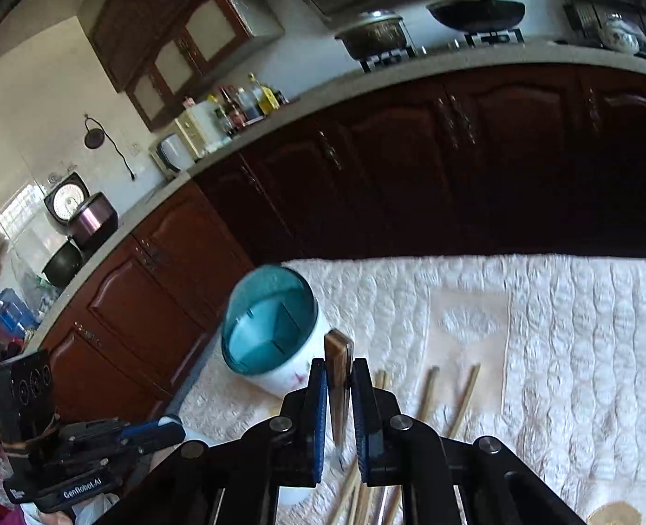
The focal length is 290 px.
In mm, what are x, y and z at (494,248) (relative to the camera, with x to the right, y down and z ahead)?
(607, -64, 891)

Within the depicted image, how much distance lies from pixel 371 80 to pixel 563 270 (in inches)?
27.51

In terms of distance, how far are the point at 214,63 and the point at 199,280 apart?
110.9 centimetres

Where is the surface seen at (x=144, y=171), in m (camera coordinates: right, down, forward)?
(-1.163, -0.628, 1.552)

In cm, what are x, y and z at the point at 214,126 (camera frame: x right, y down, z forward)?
(-59.6, -76.5, 137.5)

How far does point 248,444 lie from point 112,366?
50.91 inches

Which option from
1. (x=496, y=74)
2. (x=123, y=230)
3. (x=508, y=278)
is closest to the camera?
(x=508, y=278)

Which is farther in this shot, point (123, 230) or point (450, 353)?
point (123, 230)

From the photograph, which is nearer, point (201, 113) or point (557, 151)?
point (557, 151)

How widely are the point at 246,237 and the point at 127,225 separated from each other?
627mm

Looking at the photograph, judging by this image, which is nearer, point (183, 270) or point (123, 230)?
point (123, 230)

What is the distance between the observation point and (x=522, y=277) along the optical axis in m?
0.263

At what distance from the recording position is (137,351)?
40.71 inches

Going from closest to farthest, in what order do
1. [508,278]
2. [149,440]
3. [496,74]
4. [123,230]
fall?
[149,440] → [508,278] → [496,74] → [123,230]

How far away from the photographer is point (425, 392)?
27.0 cm

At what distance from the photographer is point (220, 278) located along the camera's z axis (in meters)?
1.436

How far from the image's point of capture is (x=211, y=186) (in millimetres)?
1287

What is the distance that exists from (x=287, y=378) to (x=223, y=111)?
4.759 ft

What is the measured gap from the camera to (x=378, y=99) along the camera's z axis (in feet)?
2.390

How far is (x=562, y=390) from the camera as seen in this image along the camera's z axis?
0.613ft

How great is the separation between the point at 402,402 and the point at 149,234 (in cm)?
124.7

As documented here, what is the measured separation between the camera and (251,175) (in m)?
1.146

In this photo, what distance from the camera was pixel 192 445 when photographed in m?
0.064
